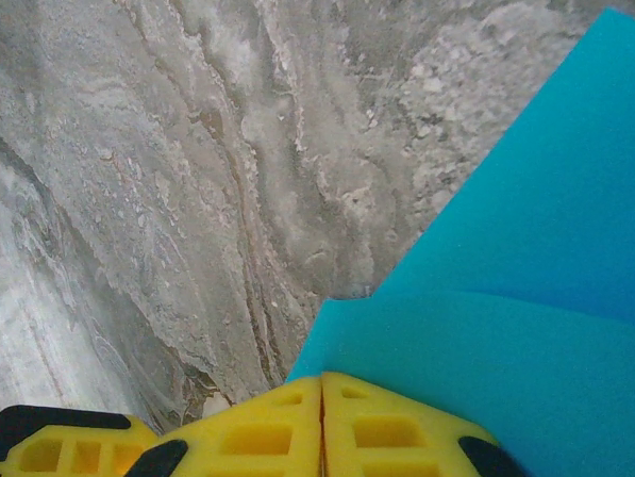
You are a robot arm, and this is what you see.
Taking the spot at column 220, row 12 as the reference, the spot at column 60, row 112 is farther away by 3.1 inches.
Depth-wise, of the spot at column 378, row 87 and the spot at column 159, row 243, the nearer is the spot at column 378, row 87.
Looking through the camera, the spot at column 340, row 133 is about 3.2 inches away.
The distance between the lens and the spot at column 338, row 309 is 3.4 inches.
